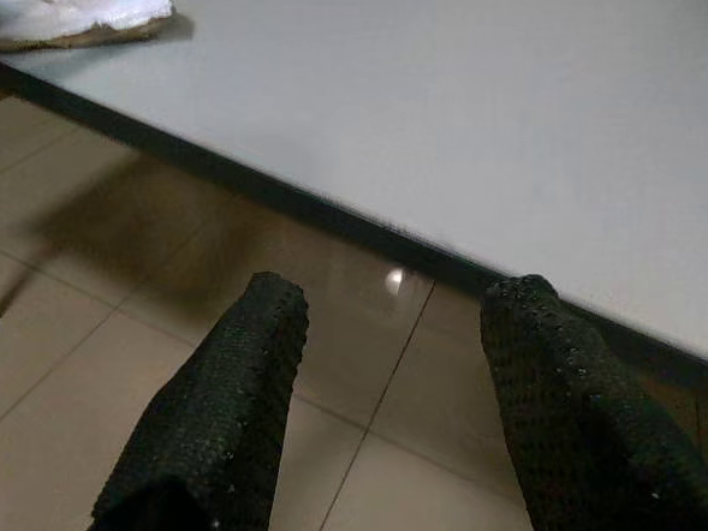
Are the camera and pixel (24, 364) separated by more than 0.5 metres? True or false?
true
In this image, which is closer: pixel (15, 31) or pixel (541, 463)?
pixel (541, 463)
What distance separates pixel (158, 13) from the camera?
0.223 metres
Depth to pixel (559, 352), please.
0.071 metres
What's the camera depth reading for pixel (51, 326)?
0.918 metres
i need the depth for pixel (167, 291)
0.988 metres
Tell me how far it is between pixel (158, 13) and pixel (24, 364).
0.858 metres
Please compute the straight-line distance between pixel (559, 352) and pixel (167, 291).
1.005 metres
